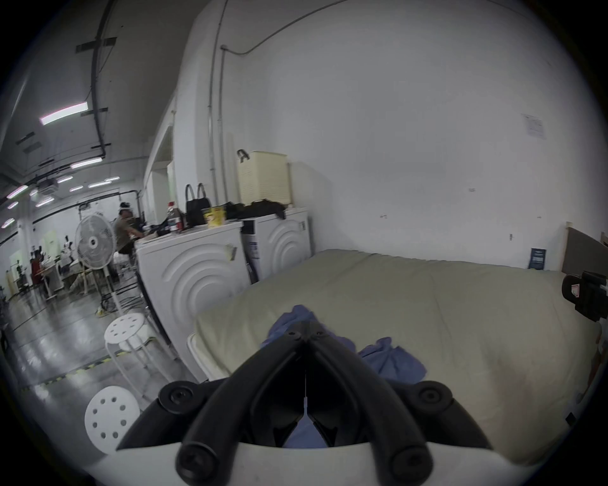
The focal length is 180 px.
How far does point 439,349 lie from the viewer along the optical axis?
36.4cm

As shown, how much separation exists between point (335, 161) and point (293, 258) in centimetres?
83.3

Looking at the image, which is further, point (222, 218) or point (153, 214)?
point (153, 214)

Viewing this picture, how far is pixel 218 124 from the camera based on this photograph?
1.527 meters

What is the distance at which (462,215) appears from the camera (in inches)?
34.15

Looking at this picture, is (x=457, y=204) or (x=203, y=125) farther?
(x=203, y=125)

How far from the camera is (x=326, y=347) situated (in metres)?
0.077

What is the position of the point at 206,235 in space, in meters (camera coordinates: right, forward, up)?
(-0.466, 0.778, 0.037)

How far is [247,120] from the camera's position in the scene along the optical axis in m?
1.770

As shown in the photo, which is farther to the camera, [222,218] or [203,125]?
[203,125]

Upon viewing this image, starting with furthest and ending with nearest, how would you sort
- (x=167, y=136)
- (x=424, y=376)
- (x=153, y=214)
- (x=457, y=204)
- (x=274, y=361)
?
(x=153, y=214) > (x=167, y=136) > (x=457, y=204) > (x=424, y=376) > (x=274, y=361)

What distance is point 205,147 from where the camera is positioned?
147.6 centimetres

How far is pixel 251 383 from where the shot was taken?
5.1 centimetres

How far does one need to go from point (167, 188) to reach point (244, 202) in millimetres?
3631

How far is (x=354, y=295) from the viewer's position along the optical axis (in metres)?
0.733

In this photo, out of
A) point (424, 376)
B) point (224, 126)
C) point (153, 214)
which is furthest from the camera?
point (153, 214)

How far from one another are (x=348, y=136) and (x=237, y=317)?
1.381 m

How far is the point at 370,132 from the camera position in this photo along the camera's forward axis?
3.583ft

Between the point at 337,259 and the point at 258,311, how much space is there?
0.658 m

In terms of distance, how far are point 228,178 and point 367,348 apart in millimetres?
1910

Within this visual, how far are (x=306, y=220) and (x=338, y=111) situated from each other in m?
0.947

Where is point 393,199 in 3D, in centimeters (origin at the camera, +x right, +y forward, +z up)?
(62.7, 114.2, 31.0)

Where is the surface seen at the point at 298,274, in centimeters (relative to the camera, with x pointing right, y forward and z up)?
(-3.5, 100.2, -17.2)
